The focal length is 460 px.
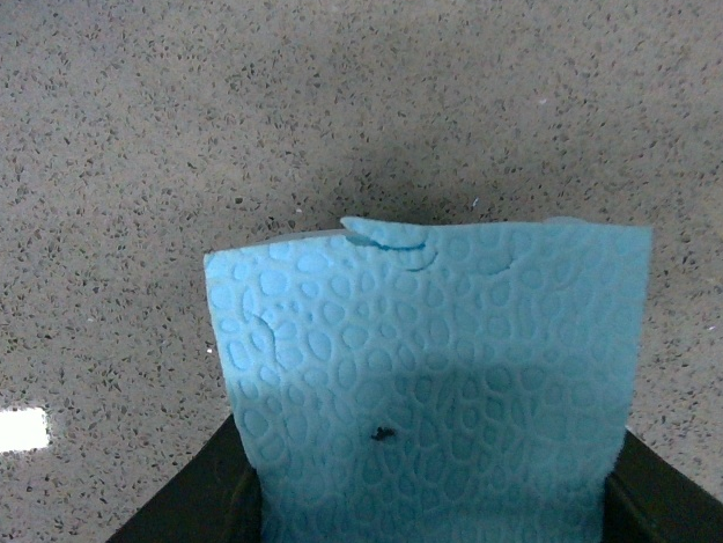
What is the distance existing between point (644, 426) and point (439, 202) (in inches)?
5.06

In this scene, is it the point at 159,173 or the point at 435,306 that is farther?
the point at 159,173

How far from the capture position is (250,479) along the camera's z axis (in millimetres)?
63

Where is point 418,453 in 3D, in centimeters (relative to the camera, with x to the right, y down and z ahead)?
(0.8, 2.6, 6.5)

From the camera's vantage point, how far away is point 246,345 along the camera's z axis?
0.215 feet

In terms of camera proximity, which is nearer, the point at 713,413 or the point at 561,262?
the point at 561,262

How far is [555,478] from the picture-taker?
66 mm

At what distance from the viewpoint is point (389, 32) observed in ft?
0.645

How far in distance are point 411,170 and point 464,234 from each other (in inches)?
5.36

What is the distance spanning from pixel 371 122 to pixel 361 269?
0.145 metres

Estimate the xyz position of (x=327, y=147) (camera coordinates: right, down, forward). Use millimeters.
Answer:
(-14, -52, 195)

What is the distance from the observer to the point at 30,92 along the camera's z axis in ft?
0.640

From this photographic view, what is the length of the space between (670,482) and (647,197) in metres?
0.165

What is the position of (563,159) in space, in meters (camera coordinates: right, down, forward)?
(0.086, -0.048, 0.196)

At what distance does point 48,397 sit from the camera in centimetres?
19.1

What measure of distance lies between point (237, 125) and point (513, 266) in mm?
162

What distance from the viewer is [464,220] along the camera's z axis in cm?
19.5

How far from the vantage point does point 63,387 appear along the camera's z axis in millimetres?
191

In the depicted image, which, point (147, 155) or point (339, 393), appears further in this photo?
point (147, 155)

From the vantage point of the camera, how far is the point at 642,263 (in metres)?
0.063

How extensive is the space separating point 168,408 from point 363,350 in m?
0.158
